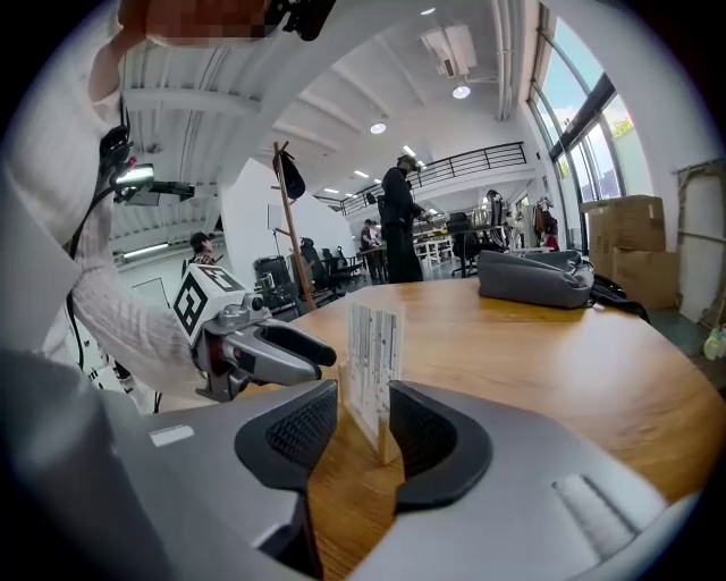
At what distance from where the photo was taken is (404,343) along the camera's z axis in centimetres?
32.9

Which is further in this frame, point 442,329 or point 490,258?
point 490,258

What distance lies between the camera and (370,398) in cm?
14.7

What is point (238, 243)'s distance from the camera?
7.863 ft

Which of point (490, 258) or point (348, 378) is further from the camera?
point (490, 258)

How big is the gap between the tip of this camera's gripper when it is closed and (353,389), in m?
0.09

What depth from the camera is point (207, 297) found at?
0.13 metres

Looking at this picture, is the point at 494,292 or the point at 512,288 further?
the point at 494,292

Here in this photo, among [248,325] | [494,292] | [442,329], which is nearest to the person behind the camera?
[248,325]

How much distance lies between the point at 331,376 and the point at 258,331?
0.16 meters

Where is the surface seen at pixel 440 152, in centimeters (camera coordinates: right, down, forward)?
(258.0, -472.7, 446.1)

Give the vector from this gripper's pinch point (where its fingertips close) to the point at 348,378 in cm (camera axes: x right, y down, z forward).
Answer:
(-0.9, 4.4, 7.9)

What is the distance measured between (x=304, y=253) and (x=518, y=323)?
256.8 cm

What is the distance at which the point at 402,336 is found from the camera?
0.11 meters

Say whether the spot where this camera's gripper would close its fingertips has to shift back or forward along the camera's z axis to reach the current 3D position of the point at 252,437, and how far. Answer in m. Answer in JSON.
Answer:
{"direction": "back", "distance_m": 0.059}

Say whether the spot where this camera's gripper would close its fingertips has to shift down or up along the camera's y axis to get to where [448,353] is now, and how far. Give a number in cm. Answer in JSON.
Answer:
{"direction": "down", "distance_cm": 4.6}

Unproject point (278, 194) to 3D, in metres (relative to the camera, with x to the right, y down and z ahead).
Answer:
(-1.768, -2.091, 3.080)

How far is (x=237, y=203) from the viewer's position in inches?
90.32

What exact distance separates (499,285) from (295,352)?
0.51m

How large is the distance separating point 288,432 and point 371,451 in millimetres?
123

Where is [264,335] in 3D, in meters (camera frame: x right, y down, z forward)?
(-0.119, 0.049, 0.189)

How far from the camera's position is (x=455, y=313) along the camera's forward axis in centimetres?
39.9

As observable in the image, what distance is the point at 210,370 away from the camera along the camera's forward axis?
13.5 centimetres

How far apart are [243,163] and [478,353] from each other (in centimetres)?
303.1

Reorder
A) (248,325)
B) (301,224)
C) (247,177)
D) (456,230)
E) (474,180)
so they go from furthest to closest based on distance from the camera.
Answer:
(474,180), (301,224), (247,177), (456,230), (248,325)

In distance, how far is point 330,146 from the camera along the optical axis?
434.5 cm

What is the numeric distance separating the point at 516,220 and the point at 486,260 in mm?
6486
